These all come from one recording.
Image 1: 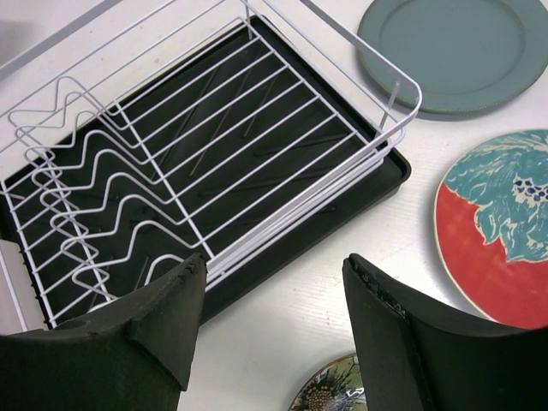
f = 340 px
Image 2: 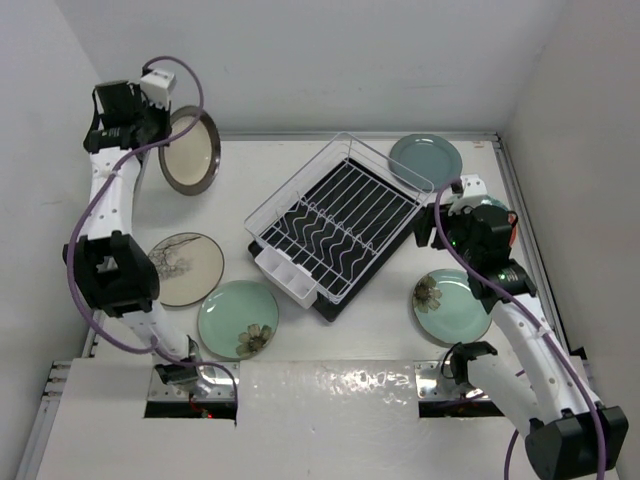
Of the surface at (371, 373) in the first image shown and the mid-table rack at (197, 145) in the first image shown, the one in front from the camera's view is the surface at (371, 373) in the first image shown.
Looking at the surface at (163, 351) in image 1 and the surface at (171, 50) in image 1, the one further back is the surface at (171, 50) in image 1.
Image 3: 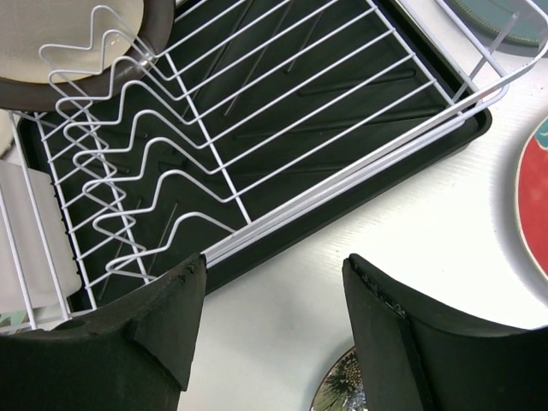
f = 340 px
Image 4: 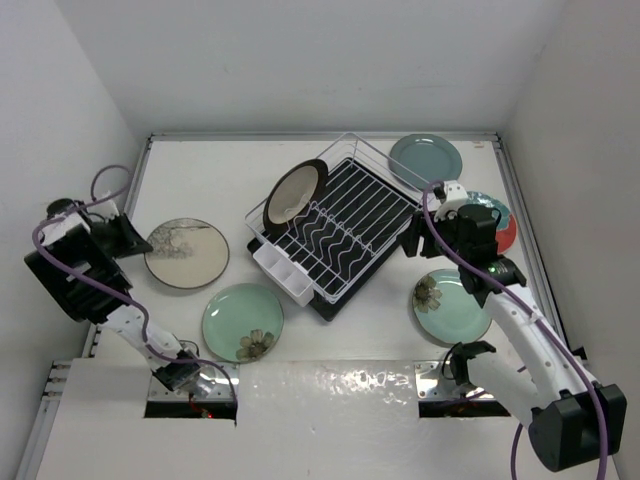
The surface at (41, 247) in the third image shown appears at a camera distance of 0.31 meters.
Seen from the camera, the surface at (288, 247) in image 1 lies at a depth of 0.33 meters.
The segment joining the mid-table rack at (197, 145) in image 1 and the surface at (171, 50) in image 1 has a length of 0.22 meters.
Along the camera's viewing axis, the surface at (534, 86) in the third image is 0.30 meters out.
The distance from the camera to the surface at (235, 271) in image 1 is 0.33 meters.
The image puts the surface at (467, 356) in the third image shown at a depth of 0.05 meters.
